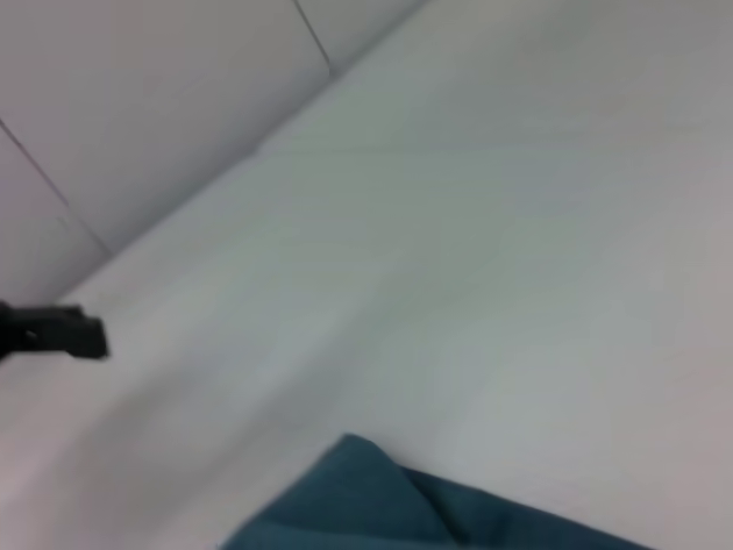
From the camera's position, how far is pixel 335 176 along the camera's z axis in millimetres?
678

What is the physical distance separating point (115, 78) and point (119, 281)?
0.259m

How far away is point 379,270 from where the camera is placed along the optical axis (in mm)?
486

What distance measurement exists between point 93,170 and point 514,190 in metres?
0.551

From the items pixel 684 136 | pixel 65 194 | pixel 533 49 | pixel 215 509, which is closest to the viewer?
pixel 215 509

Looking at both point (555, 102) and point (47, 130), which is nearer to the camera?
point (555, 102)

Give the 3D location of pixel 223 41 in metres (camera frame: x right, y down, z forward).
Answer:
(-0.181, -0.298, 0.908)

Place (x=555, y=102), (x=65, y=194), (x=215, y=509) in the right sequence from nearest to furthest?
1. (x=215, y=509)
2. (x=555, y=102)
3. (x=65, y=194)

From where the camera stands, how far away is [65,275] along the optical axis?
835mm

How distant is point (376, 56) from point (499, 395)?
2.430ft

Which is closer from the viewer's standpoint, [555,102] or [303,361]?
[303,361]

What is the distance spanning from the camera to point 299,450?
1.215 feet

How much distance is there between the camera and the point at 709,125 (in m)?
0.431

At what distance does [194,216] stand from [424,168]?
1.038ft

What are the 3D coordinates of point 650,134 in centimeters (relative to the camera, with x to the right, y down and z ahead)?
(18.2, -9.0, 45.5)

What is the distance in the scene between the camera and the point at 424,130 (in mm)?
661

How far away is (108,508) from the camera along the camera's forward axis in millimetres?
418

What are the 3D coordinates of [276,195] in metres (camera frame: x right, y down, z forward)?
(-0.091, -0.080, 0.716)

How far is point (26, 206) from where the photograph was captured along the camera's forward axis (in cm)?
79.6

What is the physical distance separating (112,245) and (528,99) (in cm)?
53.1

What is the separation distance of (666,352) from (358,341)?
182 millimetres

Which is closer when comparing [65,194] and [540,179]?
[540,179]

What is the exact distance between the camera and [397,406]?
0.360m
